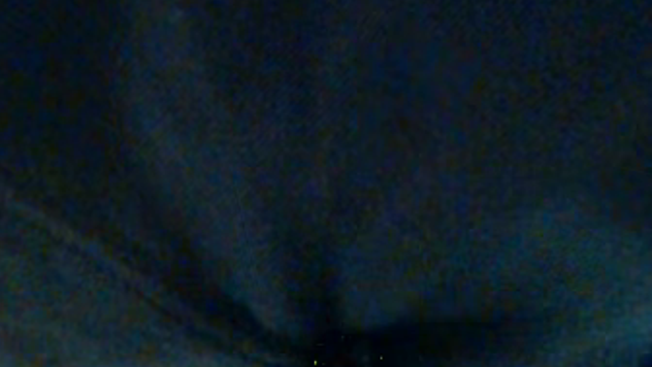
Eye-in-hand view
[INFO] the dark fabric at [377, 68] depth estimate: 0.089 meters
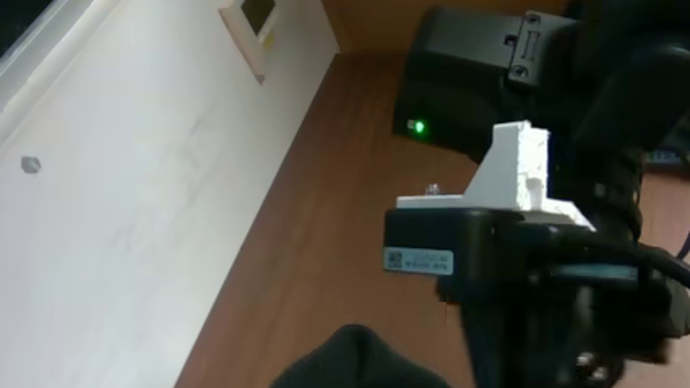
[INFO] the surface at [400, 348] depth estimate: 0.618 meters
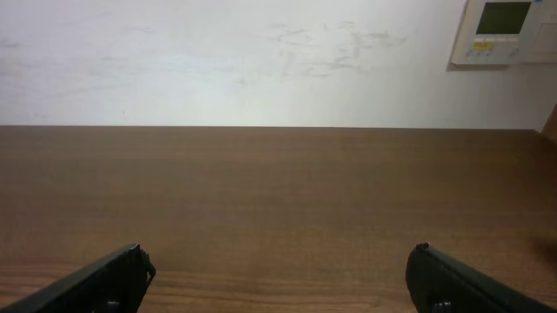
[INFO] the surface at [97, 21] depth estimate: 0.533 meters
